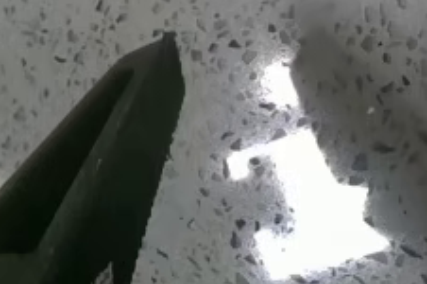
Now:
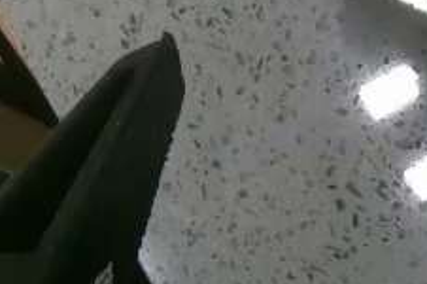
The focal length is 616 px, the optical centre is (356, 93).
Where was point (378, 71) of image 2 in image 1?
hidden
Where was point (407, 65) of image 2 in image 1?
hidden
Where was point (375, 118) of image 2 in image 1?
hidden
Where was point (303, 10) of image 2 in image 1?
[5, 100]
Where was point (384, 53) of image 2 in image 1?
hidden
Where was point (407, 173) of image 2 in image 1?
hidden
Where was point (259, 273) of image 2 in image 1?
out of view
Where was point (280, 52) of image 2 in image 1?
out of view
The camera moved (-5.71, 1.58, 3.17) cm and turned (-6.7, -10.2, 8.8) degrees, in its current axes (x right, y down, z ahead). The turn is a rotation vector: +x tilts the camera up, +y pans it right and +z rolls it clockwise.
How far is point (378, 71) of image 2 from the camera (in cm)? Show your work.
In image 1: hidden, so can't triangulate
Depth by eye ≈ 16.2 cm
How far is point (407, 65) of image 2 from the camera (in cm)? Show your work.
In image 1: hidden, so can't triangulate
Depth by eye ≈ 15.8 cm
